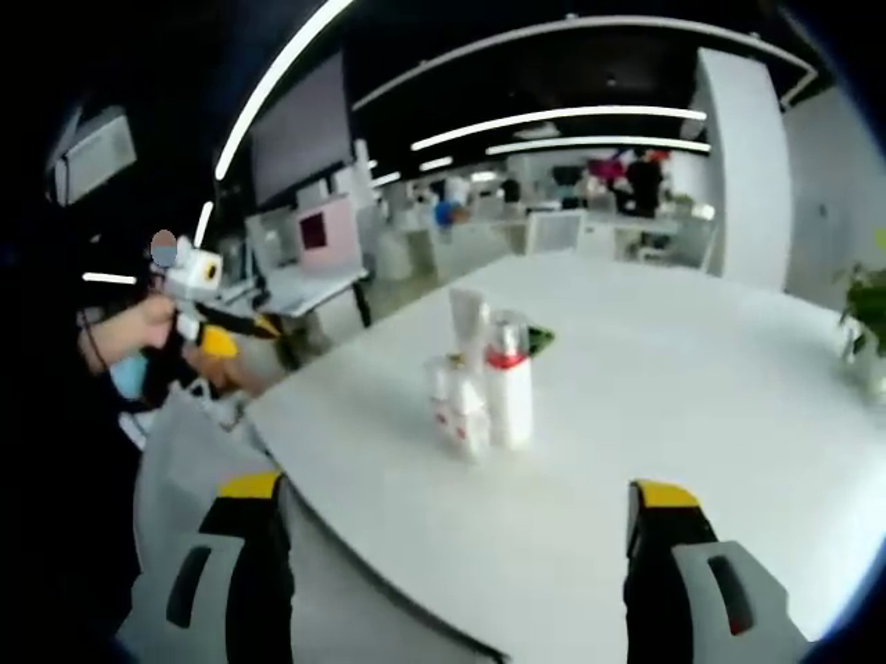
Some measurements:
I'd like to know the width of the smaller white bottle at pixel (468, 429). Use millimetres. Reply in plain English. Edge to edge, the smaller white bottle at pixel (468, 429) spans 36 millimetres.
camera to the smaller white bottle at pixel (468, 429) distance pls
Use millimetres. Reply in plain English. The smaller white bottle at pixel (468, 429) appears at a camera distance of 300 millimetres.
